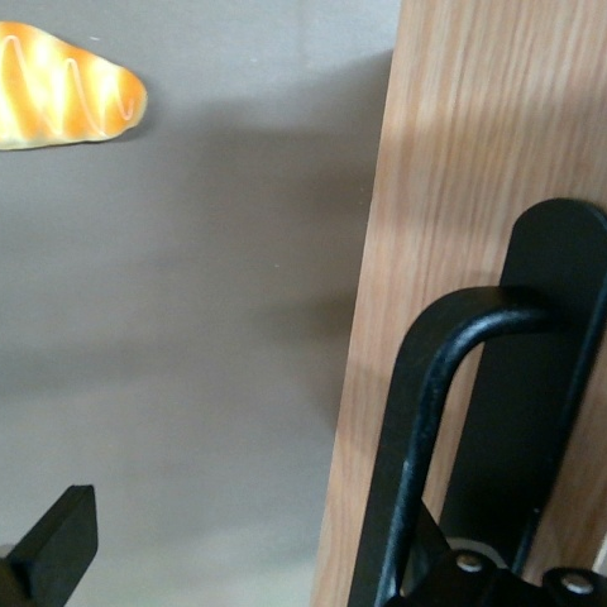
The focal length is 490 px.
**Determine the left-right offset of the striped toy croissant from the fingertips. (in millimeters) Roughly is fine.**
129 mm left

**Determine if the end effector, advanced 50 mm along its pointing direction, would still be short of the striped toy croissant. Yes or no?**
yes

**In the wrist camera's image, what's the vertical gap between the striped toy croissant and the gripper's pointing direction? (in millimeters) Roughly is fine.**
152 mm up

